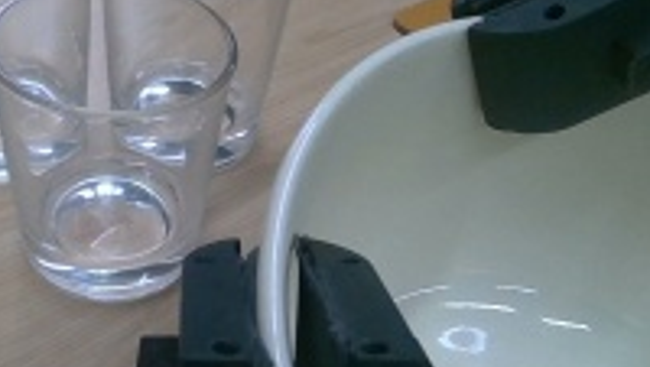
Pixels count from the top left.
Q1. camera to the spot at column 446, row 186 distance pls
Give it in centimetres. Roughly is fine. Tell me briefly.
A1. In camera coordinates, the spot at column 446, row 186 has a depth of 15 cm.

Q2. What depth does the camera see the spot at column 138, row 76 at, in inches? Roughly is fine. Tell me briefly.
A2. The distance from the camera to the spot at column 138, row 76 is 10 in.

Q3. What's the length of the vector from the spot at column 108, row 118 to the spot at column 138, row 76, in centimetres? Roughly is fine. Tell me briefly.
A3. Straight-line distance, the spot at column 108, row 118 to the spot at column 138, row 76: 8 cm.

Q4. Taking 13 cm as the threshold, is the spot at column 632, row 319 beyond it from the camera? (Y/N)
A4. Y

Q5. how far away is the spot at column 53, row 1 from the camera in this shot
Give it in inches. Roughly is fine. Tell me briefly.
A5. Measured from the camera, the spot at column 53, row 1 is 9 in away.

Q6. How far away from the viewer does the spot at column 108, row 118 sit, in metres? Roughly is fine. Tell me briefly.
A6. The spot at column 108, row 118 appears at a camera distance of 0.18 m.

